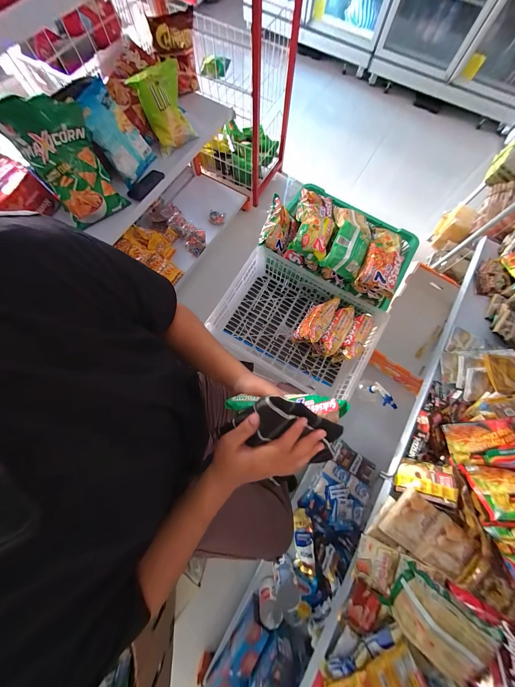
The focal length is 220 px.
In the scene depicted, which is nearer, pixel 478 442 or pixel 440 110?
pixel 478 442

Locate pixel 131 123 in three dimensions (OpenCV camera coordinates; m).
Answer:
(-0.431, -0.749, 0.751)

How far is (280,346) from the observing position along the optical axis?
2.436 ft

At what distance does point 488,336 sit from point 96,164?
4.282ft

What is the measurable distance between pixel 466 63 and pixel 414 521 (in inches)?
103.96

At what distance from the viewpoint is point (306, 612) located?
695mm

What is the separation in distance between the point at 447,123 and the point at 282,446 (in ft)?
8.622

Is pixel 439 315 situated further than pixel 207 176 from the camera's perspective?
No

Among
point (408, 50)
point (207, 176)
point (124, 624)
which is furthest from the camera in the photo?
point (408, 50)

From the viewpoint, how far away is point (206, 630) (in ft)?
2.784

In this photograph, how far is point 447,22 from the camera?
1437mm

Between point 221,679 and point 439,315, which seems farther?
point 439,315

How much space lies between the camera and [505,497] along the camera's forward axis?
0.433 metres

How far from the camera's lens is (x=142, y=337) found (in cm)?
24.8

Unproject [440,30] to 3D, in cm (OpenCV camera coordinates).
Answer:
(121.5, -207.7, 146.3)

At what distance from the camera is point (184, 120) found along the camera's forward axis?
81.2cm

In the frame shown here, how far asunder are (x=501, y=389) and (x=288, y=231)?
0.700 m

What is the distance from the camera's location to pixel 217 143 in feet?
3.968

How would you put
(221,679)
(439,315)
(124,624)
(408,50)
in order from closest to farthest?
(124,624) → (221,679) → (439,315) → (408,50)

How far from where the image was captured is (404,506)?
0.473m

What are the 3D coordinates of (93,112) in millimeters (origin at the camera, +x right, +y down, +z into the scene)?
(-509, -716, 683)

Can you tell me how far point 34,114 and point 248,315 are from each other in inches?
30.23

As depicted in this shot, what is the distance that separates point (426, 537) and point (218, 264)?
3.970 ft
